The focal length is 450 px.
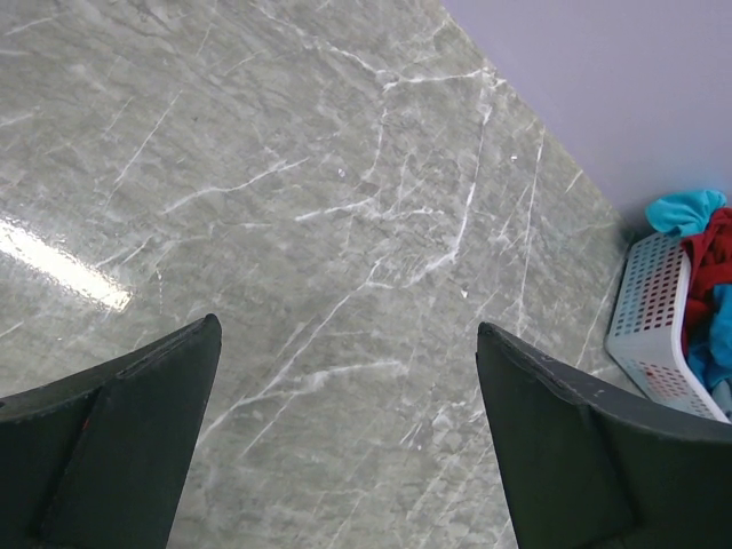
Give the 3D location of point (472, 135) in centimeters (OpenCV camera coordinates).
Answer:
(12.4, -16.1, 50.8)

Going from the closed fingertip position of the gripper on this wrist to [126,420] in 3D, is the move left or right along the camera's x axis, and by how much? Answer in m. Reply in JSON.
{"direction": "left", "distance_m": 0.044}

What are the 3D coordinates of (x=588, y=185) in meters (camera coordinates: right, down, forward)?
(0.319, -0.130, 0.633)

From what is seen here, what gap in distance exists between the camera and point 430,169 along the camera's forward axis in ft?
1.514

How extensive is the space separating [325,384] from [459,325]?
0.528ft

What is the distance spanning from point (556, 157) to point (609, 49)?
14.2 centimetres

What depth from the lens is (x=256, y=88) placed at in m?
0.365

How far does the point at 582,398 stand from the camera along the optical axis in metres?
0.084

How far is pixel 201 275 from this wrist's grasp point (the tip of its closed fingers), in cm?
20.4

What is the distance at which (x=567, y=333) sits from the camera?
55.3 cm

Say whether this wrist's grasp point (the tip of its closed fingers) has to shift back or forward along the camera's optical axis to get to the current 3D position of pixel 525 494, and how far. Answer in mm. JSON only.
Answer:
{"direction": "back", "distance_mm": 45}

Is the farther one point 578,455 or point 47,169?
point 47,169

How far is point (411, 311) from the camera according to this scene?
1.380ft

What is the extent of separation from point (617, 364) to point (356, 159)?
46.2 cm

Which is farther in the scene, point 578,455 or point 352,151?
point 352,151

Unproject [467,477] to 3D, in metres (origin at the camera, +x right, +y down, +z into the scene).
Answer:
(0.099, 0.192, 0.428)

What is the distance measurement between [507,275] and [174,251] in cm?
35.2

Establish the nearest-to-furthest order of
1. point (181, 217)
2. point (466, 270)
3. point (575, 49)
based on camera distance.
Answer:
point (181, 217), point (466, 270), point (575, 49)

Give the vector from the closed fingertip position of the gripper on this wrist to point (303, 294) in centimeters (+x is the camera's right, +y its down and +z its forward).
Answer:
(-4.3, -0.4, 21.2)

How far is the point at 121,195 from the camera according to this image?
29.8 cm

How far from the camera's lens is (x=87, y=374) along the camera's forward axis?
9.6cm

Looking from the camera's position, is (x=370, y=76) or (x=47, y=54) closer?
(x=47, y=54)

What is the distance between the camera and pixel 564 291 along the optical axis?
0.562 metres

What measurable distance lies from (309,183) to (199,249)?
0.361 ft

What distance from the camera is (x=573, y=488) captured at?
3.17 inches

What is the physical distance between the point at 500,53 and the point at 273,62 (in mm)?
302

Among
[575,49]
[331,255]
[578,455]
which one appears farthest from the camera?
[575,49]
